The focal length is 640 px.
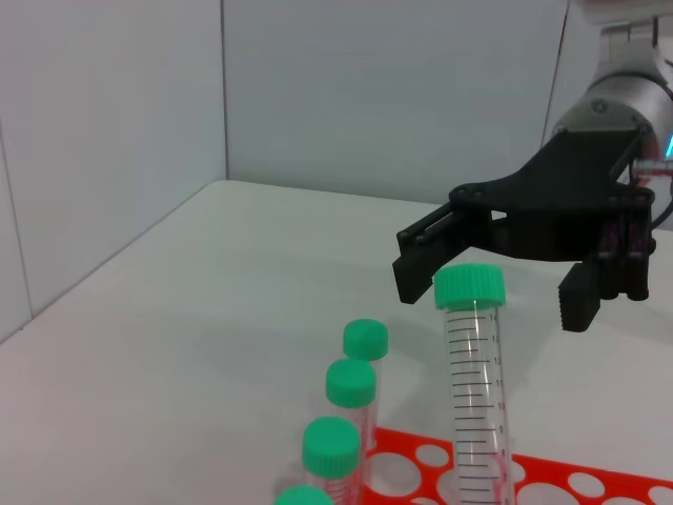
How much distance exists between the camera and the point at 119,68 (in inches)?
22.16

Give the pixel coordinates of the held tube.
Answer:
[473, 380]

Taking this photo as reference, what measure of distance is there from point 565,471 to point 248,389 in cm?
21.1

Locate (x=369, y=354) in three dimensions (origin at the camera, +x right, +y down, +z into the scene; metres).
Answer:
(0.018, 0.044, 0.287)

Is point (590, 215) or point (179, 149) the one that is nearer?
point (590, 215)

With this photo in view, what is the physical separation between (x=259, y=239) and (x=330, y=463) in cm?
45.4

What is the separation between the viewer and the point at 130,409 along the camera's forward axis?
41.3cm

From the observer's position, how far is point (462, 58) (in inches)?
28.22

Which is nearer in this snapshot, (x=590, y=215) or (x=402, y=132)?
(x=590, y=215)

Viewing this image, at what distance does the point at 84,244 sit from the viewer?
556 mm

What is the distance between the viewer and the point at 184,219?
69.3 cm

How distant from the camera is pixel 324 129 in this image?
781mm

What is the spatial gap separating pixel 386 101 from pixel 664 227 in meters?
0.354

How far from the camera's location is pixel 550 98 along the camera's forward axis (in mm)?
719

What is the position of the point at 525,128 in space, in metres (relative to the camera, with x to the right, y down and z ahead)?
(0.224, -0.145, 0.737)

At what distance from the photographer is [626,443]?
1.342 feet

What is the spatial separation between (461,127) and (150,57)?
352mm

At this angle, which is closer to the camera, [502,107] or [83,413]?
[83,413]
